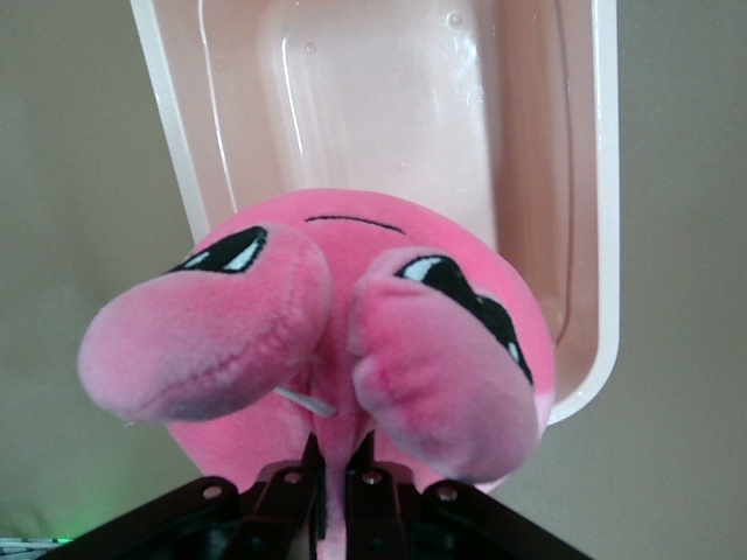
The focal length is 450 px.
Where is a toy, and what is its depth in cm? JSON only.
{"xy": [339, 315], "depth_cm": 13.8}
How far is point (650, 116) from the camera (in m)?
0.350
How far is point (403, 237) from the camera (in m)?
0.157
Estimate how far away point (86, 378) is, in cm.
10.6
